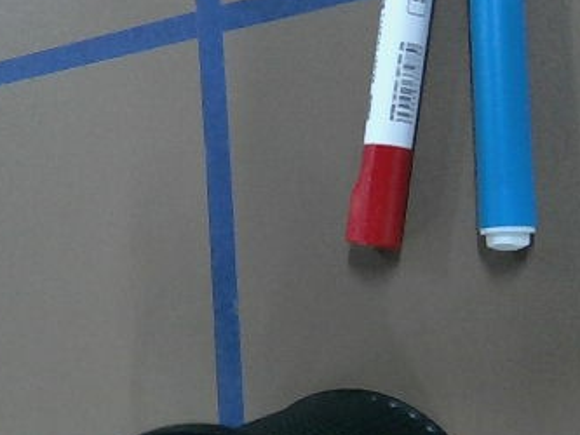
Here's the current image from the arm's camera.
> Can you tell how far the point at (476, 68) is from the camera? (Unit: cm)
23.8cm
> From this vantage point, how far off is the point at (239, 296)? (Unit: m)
0.276m
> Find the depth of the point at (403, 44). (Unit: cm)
24.4cm
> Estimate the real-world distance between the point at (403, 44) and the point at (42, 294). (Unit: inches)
6.7in
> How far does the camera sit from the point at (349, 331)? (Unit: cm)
25.9cm
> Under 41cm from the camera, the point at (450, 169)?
Yep
